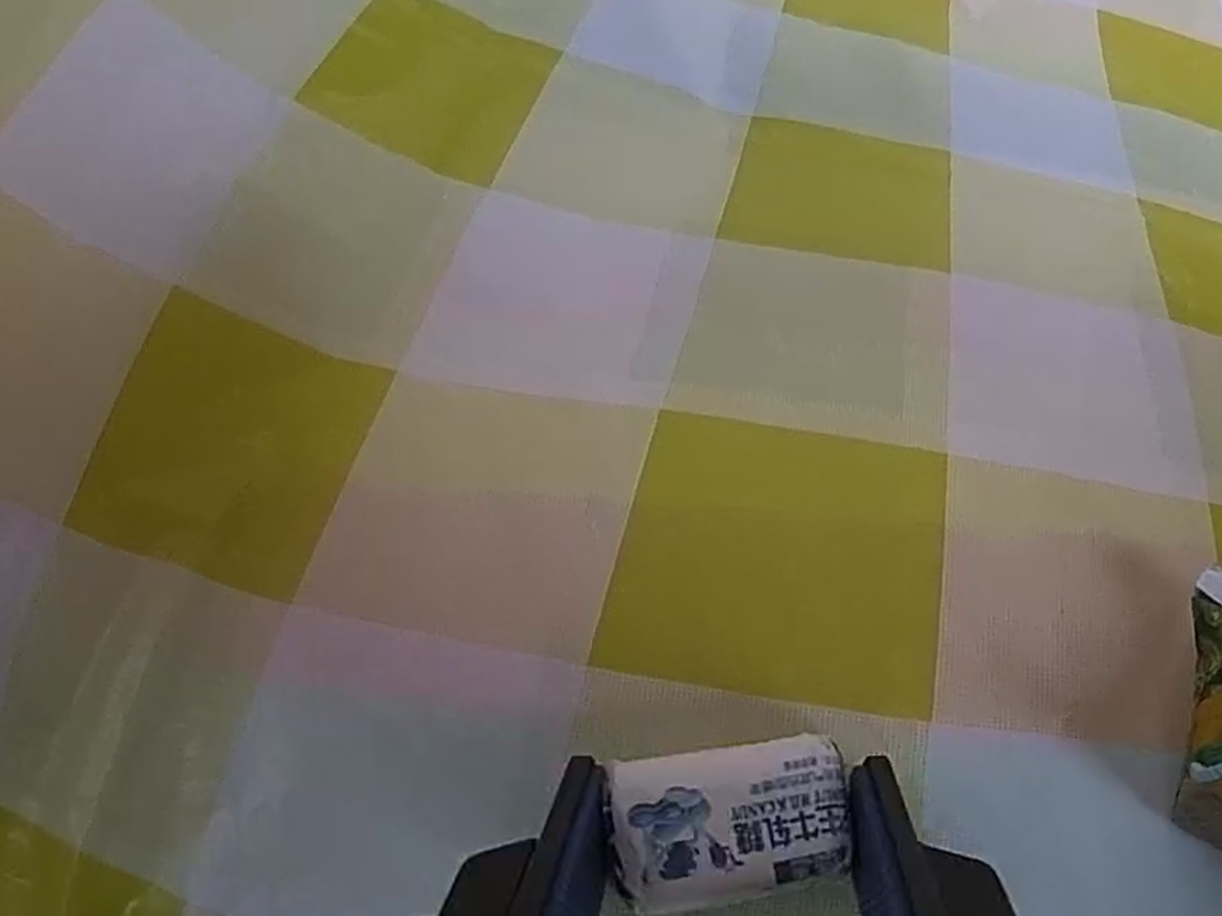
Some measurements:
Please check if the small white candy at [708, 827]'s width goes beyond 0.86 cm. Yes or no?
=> yes
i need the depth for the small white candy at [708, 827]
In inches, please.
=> about 4.4 in
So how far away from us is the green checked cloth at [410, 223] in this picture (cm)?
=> about 18.0 cm
